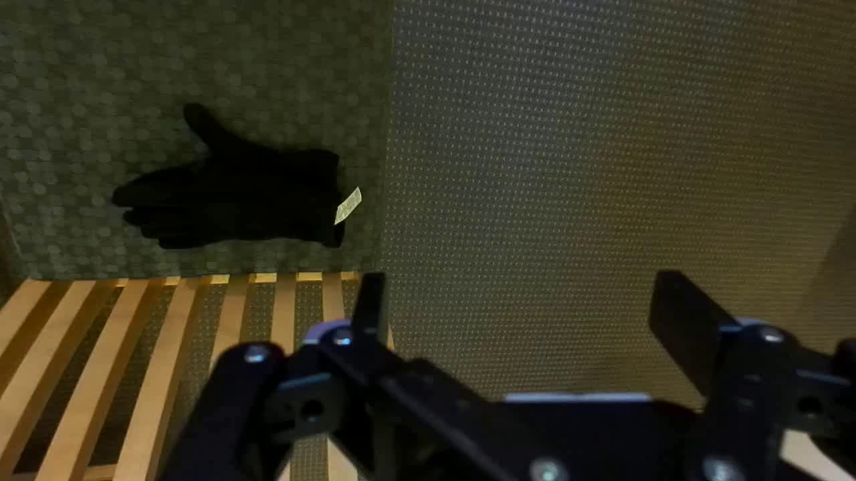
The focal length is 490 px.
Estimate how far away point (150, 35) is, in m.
0.528
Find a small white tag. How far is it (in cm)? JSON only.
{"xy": [346, 208], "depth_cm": 62.9}
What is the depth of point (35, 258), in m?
0.609
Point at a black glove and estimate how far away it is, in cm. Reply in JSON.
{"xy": [257, 194], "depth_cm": 57.5}
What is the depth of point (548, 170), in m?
1.486
